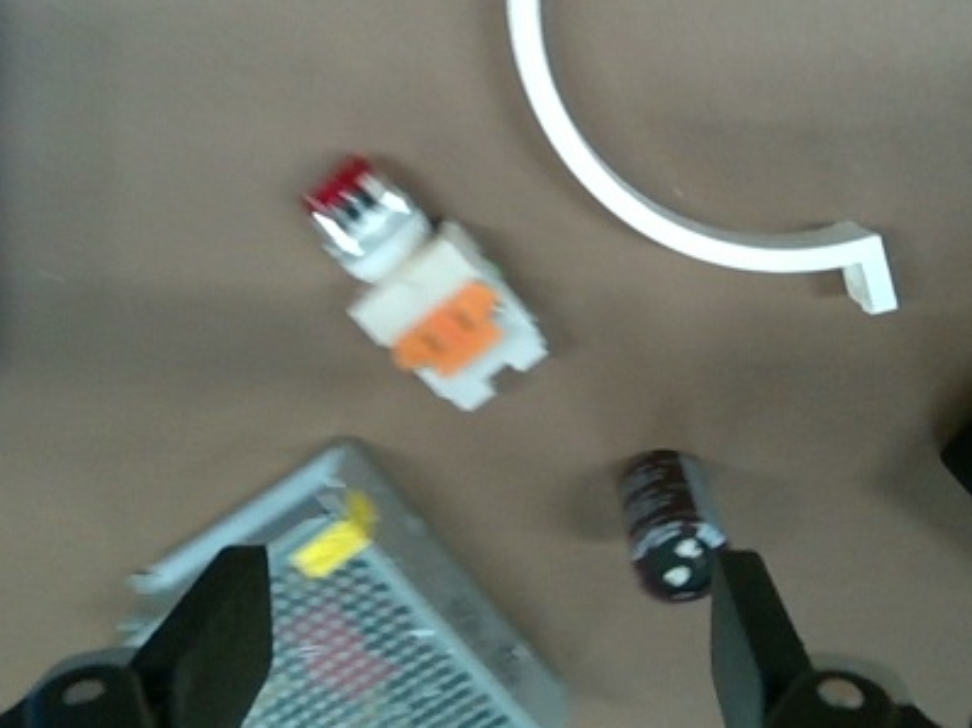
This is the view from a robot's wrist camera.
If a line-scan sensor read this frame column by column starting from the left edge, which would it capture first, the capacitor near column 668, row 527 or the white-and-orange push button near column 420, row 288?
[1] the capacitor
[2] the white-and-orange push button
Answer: 2
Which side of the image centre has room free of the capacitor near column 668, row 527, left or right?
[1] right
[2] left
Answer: 2
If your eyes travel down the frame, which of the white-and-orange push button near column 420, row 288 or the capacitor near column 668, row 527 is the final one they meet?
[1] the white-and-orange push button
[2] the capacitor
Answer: 2
